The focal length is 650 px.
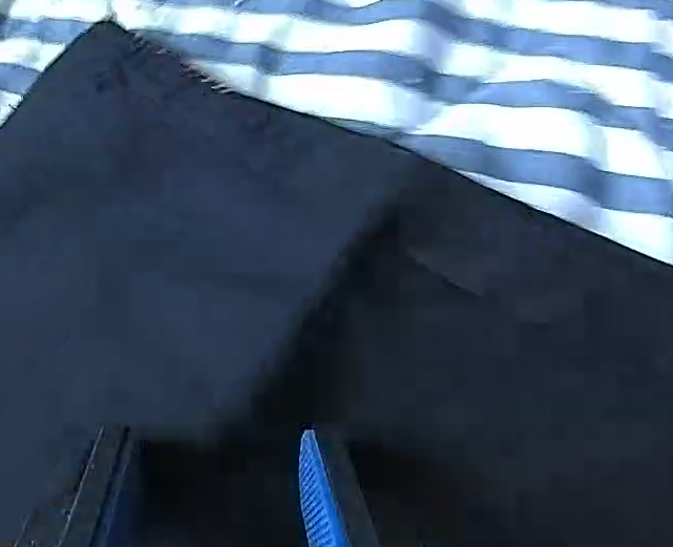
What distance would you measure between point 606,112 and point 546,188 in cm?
3.6

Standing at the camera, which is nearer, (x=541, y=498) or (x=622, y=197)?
(x=541, y=498)

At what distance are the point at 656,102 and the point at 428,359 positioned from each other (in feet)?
0.382

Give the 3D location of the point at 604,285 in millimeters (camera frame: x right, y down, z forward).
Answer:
(64, 3, 146)

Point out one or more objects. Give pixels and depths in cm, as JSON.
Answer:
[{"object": "pants", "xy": [584, 475], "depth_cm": 12.8}]

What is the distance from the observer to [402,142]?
17.8cm

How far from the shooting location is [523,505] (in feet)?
0.412

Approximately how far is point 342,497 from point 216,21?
162mm

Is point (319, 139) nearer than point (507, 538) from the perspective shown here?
No

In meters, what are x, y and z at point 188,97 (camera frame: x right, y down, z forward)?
(-0.041, -0.050, 0.176)

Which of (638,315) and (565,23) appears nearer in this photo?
(638,315)

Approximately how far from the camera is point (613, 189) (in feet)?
0.563

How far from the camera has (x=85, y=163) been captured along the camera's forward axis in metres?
0.170

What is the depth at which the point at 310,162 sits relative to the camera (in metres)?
0.164

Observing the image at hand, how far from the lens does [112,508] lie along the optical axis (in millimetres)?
90

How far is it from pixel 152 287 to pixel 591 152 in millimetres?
127

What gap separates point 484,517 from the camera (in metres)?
0.125

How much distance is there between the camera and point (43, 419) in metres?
0.141
